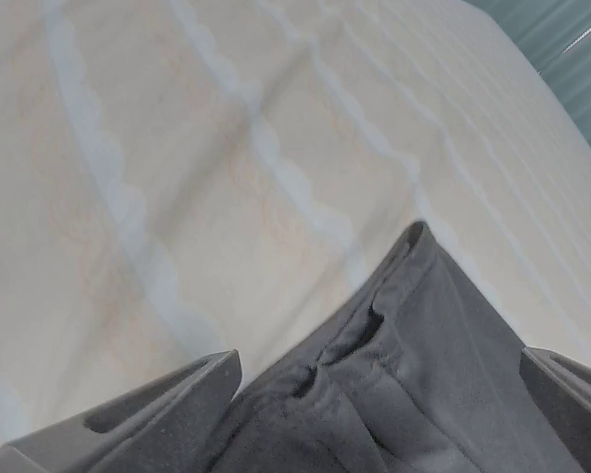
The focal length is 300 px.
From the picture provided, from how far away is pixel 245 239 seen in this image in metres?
0.136

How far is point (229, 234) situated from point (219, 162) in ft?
0.116

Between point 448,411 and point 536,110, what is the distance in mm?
688

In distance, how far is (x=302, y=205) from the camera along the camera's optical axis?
153mm

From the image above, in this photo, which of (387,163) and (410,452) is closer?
(410,452)

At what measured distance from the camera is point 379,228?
0.545 feet

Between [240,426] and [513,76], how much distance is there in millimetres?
802

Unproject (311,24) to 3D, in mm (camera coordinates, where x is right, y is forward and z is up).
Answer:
(5, 217, 170)

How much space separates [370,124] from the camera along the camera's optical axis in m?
0.197

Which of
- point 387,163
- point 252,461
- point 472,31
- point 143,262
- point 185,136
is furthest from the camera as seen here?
point 472,31

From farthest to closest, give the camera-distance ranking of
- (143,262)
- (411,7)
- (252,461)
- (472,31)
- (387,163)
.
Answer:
1. (472,31)
2. (411,7)
3. (387,163)
4. (143,262)
5. (252,461)

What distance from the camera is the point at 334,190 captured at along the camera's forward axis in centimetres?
16.5

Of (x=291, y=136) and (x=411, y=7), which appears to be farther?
(x=411, y=7)

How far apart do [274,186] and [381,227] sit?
0.064 meters

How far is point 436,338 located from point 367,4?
361 mm

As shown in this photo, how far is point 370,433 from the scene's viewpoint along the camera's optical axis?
10.9 cm

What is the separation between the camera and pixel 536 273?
0.708 feet

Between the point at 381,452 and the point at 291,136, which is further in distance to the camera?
the point at 291,136

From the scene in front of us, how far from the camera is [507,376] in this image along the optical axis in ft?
0.477

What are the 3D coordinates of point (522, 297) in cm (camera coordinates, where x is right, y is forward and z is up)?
(17.4, 19.4, -5.3)

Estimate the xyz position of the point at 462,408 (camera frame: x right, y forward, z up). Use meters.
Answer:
(0.078, 0.127, -0.090)

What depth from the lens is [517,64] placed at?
65.8cm

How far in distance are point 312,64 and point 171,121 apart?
0.110 meters
